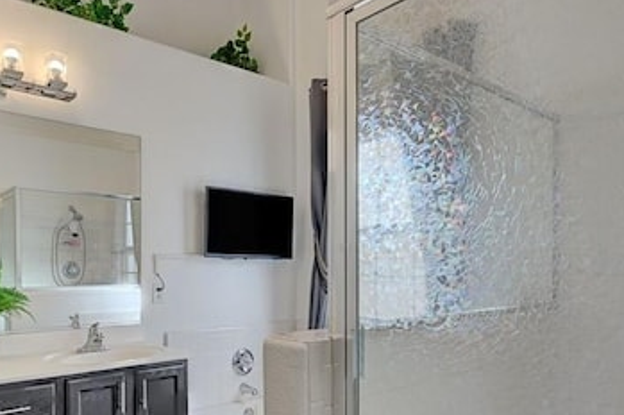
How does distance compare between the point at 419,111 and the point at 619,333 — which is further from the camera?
the point at 419,111

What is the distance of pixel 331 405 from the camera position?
1.42 metres

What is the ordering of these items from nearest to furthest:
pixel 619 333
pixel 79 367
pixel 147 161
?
pixel 619 333 < pixel 79 367 < pixel 147 161

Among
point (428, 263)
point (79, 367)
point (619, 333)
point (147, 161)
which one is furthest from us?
point (147, 161)

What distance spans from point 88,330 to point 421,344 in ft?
6.48

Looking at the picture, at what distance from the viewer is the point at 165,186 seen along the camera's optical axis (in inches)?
119

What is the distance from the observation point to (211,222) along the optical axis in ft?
10.4

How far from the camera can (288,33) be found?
151 inches

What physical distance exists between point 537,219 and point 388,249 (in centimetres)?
37

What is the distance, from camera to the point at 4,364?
6.73 feet

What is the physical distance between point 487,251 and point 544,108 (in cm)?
35

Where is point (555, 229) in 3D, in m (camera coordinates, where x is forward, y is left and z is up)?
(1.20, -0.53, -0.06)

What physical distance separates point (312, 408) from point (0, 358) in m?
1.71

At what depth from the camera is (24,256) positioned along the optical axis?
2.41m

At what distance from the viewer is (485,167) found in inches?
51.3

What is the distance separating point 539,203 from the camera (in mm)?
1228

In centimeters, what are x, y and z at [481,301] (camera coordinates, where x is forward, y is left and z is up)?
(127, -40, -24)

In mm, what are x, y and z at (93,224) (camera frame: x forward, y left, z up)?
(2723, 1262, -100)

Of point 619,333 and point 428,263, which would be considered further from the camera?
point 428,263

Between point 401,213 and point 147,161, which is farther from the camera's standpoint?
point 147,161

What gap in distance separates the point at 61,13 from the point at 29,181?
3.08 feet

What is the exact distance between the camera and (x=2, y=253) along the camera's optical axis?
2.31 meters

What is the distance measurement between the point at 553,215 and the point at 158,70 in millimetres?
2518
